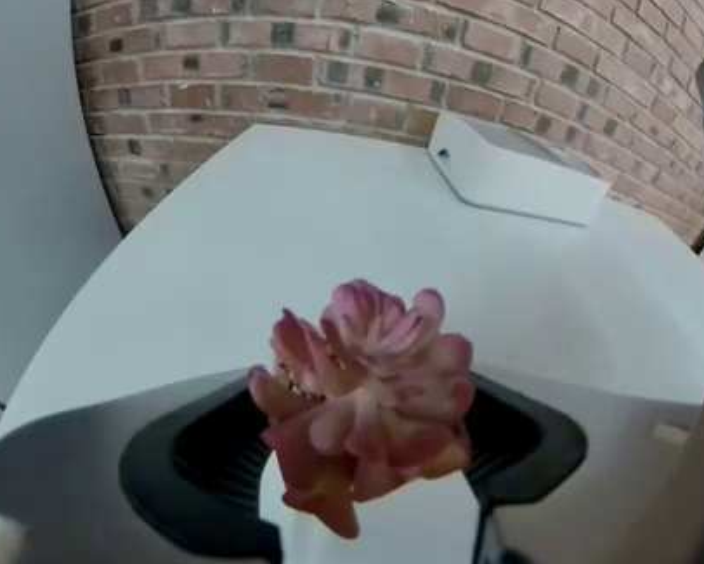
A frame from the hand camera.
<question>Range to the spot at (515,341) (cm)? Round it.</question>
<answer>19 centimeters</answer>
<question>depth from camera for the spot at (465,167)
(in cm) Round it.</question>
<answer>30 centimeters</answer>
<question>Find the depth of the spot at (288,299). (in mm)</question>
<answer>196 millimeters</answer>
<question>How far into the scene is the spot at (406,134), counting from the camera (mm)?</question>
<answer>456 millimeters</answer>
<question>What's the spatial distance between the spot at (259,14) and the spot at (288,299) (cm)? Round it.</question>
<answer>48 centimeters</answer>
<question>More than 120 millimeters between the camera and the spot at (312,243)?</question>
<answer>Yes</answer>
